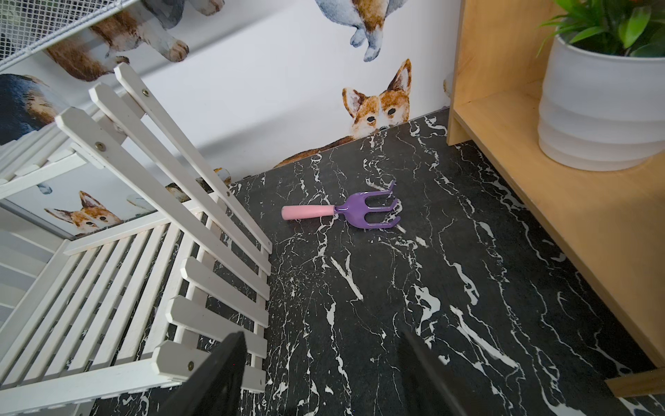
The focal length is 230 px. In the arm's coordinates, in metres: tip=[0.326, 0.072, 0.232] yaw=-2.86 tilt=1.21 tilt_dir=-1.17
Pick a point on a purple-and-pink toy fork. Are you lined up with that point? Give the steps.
Purple-and-pink toy fork: at (354, 208)
Where the gripper would land, going straight down: (387, 400)
Offset right in the image ≈ -0.011 m
Offset up in the image ≈ 0.245 m
Image right, in the arm's axes = (cos(yaw), sin(yaw)) = (cos(-2.86), sin(-2.86)) = (-0.961, -0.278)
Image up, in the arm's axes = (-sin(yaw), cos(yaw)) = (0.278, -0.961)
Move = offset right * image right + offset up * image up = -0.011 * (-0.961, -0.278) + 0.245 * (0.278, -0.961) = (0.079, -0.232) m
New position = tip + move = (0.326, 0.072) + (0.079, -0.232) = (0.405, -0.160) m
Distance to move = sqrt(0.079^2 + (-0.232)^2) = 0.245 m
Lined up (within 0.02 m)? 0.245 >= 0.02, so no
